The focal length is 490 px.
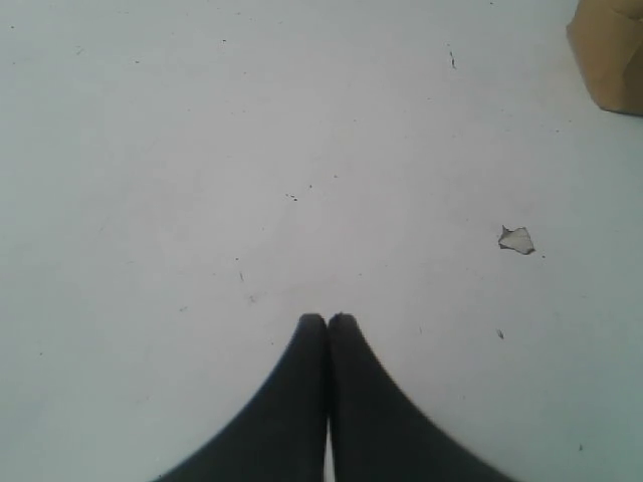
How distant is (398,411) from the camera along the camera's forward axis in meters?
0.08

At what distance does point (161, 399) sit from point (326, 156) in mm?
188

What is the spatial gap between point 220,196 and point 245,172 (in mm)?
27

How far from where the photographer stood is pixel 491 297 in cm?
26.5

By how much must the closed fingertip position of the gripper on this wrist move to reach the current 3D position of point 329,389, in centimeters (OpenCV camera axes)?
(0.0, -0.1, -3.0)

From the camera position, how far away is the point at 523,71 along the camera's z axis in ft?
1.40

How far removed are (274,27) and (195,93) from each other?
0.12 m

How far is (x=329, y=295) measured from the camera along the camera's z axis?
0.857 feet

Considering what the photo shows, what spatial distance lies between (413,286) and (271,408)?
0.655 ft

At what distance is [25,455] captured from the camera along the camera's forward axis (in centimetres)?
20.1

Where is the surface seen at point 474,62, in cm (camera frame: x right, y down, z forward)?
(13.4, -13.6, 43.3)

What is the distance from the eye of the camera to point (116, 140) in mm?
344

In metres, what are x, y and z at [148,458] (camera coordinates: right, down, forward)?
(-0.069, 0.097, 0.202)

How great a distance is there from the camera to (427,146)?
0.35 metres

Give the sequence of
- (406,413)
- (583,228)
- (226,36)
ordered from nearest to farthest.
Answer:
(406,413) < (583,228) < (226,36)

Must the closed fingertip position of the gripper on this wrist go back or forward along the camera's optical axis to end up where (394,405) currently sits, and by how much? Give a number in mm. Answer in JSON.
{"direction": "back", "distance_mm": 41}

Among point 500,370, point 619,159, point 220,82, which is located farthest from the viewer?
point 220,82

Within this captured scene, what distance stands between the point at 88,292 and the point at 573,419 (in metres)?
0.24

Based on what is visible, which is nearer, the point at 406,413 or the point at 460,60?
the point at 406,413

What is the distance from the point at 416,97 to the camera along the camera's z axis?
393 mm

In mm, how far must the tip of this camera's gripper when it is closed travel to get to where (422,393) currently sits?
125

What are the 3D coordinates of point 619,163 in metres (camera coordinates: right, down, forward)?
(0.209, -0.039, 0.349)

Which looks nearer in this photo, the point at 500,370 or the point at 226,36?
the point at 500,370

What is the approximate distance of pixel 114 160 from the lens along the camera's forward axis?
330mm

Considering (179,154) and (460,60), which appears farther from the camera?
(460,60)

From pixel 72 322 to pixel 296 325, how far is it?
0.11 m

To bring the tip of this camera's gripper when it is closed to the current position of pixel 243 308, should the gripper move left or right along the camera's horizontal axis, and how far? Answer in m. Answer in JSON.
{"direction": "left", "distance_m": 0.041}
